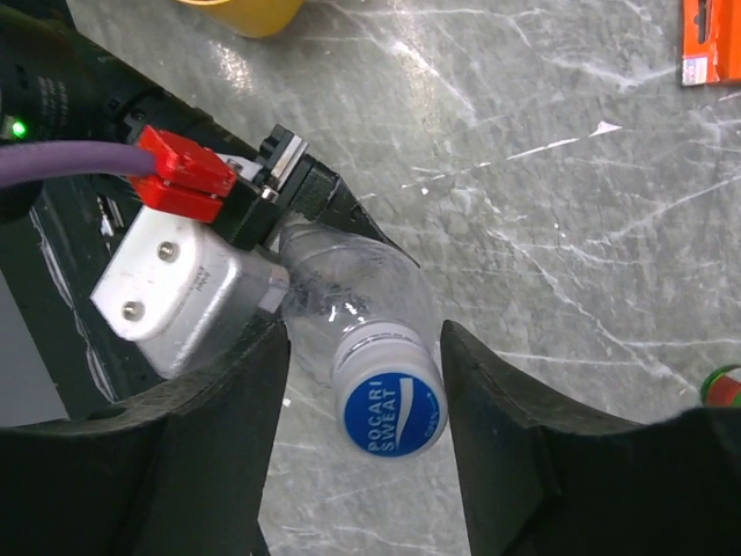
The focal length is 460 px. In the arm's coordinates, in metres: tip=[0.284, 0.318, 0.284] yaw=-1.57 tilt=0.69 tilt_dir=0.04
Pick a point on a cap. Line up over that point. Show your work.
Cap: at (387, 381)
Where the gripper would land: (362, 331)
Gap right in the picture ≈ 0.009 m
Gap up in the picture ≈ -0.002 m
Picture right, in the arm's axes = (cos(yaw), sin(yaw)) = (cos(-1.57), sin(-1.57)) = (0.001, -1.000)
Picture up, in the arm's axes = (-sin(yaw), cos(yaw)) = (1.000, 0.001)
Move = gap right × picture right + gap up × picture up = 0.009 × (0.001, -1.000) + (-0.002) × (1.000, 0.001) = (-0.002, -0.009) m
New position = tip + move = (0.284, 0.318) + (-0.002, -0.009) = (0.282, 0.309) m
Length of the move = √((-0.002)² + (-0.009)²) = 0.009 m
Lined up before moving (within 0.02 m)? 0.009 < 0.02, so yes
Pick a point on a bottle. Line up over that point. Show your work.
Bottle: at (359, 307)
Where the gripper would land: (362, 331)
Gap right in the picture ≈ -0.001 m
Gap up in the picture ≈ 0.009 m
Picture right, in the arm's axes = (cos(yaw), sin(yaw)) = (cos(-1.57), sin(-1.57)) = (0.001, -1.000)
Picture up, in the arm's axes = (-sin(yaw), cos(yaw)) = (1.000, 0.001)
Move = gap right × picture right + gap up × picture up = -0.001 × (0.001, -1.000) + 0.009 × (1.000, 0.001) = (0.009, 0.001) m
New position = tip + move = (0.284, 0.318) + (0.009, 0.001) = (0.293, 0.319) m
Length of the move = √(0.009² + 0.001²) = 0.009 m
Lined up before moving (within 0.02 m)? 0.009 < 0.02, so yes
